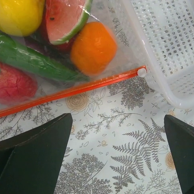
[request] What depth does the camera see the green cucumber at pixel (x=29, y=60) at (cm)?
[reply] 18.8
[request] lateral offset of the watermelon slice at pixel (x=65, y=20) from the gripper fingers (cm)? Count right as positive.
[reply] -6.2
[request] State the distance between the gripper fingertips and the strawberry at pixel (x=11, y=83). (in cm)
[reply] 14.7
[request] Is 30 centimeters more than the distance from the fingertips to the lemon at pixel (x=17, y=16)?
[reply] Yes.
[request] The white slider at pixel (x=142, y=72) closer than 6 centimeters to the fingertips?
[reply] No.
